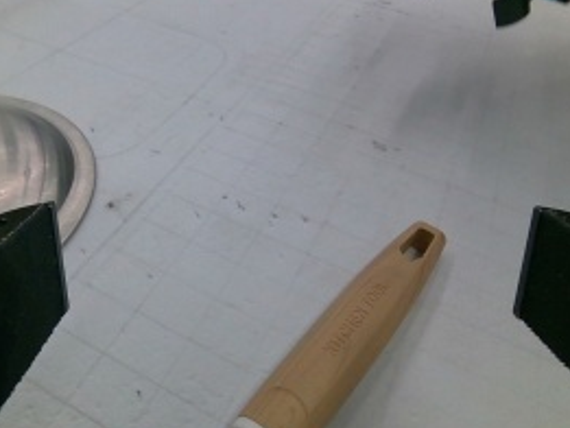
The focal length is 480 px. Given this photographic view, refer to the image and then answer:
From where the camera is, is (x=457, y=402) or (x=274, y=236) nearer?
(x=457, y=402)

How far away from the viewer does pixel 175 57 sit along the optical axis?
305 mm

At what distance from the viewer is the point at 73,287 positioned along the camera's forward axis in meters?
0.180

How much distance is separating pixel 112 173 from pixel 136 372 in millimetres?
103

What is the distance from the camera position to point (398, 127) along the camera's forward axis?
0.934 feet

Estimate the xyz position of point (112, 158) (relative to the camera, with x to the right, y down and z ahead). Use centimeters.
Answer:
(-8.7, -2.8, 23.3)

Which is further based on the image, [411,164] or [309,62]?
[309,62]

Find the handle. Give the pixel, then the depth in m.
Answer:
(348, 346), 0.162 m

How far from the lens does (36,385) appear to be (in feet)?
0.500

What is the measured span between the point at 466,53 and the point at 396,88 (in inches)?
3.45

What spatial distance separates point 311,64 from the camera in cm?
32.2

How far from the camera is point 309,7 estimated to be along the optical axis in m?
0.387

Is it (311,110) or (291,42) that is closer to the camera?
(311,110)

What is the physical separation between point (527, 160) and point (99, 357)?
0.247 metres

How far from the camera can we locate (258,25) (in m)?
0.353

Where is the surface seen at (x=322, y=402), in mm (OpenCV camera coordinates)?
(11, 57, 148)

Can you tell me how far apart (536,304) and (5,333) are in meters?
0.092

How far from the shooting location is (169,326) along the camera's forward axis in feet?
0.575
